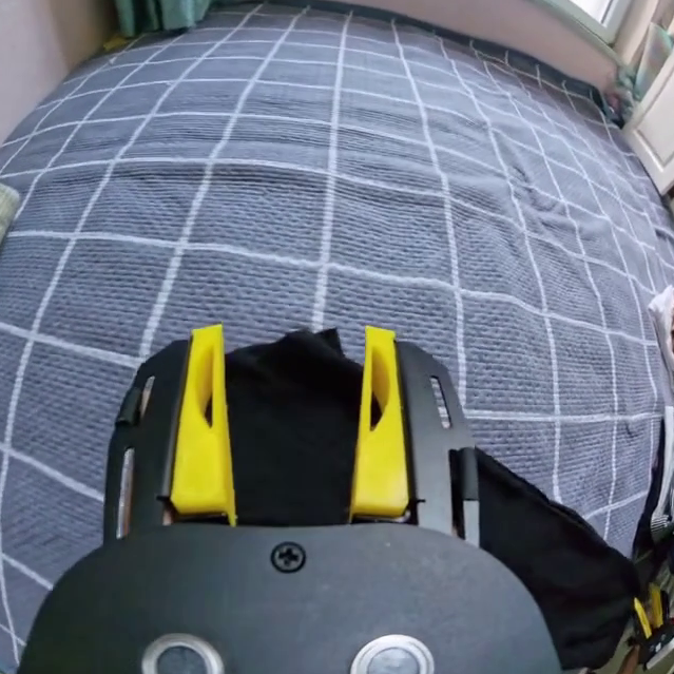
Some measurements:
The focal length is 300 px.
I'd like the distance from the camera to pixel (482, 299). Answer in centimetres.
Roughly 42.1 cm from the viewpoint.
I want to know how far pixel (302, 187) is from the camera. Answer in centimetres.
I'd say 41.4 cm.
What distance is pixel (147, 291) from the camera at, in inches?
It's roughly 12.5 in from the lens.
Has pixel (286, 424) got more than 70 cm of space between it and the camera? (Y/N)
N
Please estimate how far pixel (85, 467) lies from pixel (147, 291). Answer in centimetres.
About 22.9 cm.
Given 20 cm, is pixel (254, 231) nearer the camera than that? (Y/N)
N
